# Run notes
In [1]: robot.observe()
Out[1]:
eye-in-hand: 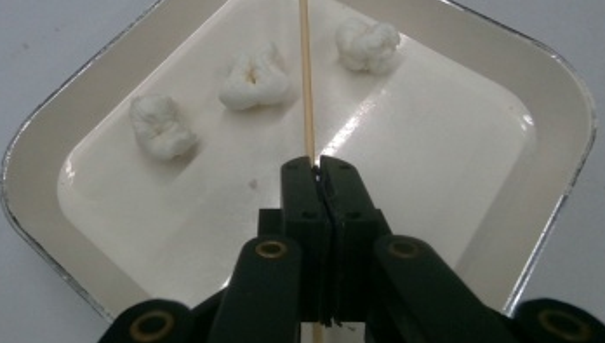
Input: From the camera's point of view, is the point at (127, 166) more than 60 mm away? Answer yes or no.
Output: Yes.
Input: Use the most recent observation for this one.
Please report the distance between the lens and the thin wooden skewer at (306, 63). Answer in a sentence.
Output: It's 147 mm away.
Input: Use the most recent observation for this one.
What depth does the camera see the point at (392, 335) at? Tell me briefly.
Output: About 70 mm from the camera.
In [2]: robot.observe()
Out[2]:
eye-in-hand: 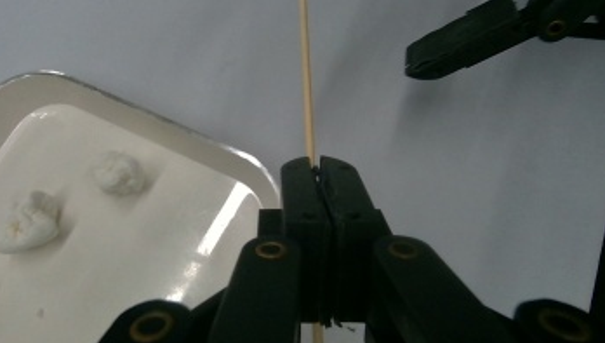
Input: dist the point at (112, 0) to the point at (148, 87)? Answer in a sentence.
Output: They're about 61 mm apart.
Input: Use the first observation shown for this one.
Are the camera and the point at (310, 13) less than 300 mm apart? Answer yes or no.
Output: Yes.
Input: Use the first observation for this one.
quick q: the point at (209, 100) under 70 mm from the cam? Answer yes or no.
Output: No.
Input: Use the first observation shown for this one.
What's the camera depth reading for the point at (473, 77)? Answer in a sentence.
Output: It's roughly 147 mm from the lens.
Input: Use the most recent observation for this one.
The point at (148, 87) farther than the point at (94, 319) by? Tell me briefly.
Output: Estimated 35 mm.
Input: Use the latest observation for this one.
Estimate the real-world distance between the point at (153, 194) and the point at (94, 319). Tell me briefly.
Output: About 57 mm.
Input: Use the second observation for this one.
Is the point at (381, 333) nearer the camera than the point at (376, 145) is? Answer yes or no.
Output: Yes.
